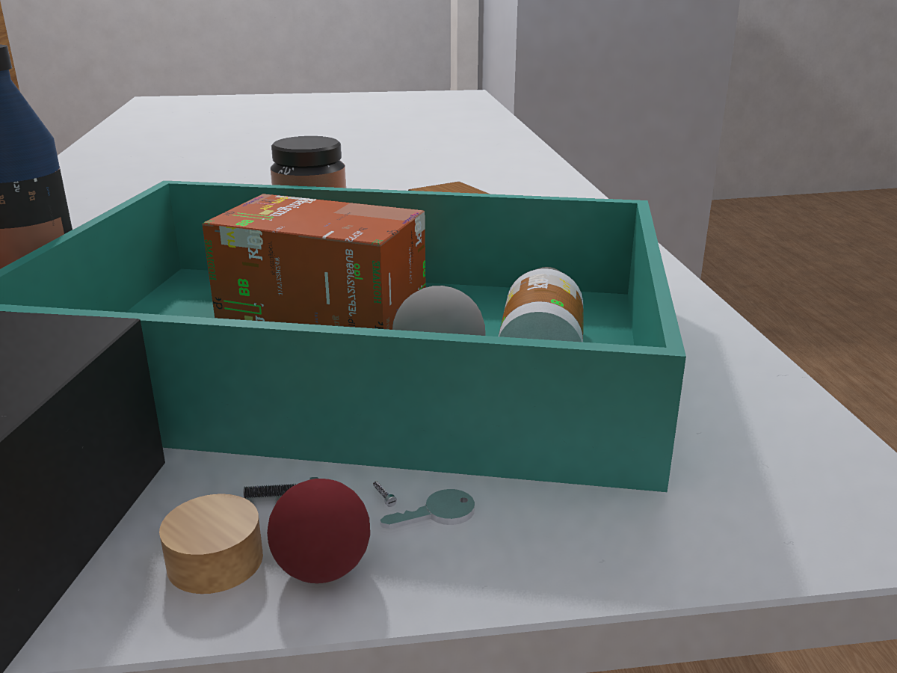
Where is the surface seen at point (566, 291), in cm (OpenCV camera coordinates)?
(7.4, -2.8, 51.1)

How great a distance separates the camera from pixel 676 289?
0.646 m

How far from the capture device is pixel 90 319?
1.274 feet

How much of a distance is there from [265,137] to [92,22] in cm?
181.1

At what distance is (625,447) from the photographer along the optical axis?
39.7cm

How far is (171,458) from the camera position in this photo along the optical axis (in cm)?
43.1

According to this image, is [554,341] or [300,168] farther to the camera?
[300,168]

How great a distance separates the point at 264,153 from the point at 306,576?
0.841m

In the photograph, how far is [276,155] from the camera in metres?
0.658

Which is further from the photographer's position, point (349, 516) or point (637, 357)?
point (637, 357)

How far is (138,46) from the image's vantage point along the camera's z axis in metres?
2.652

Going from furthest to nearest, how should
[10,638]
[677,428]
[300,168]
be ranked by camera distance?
[300,168] → [677,428] → [10,638]

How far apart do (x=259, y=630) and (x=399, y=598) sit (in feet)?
0.186

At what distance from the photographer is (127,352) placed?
380 mm

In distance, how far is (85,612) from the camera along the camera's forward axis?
1.084ft

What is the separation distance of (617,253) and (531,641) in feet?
1.170

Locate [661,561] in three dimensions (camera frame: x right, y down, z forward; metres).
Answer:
(0.093, 0.098, 0.358)

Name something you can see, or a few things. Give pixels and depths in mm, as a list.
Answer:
- bolt (388,497): 391 mm
- key (436,510): 385 mm
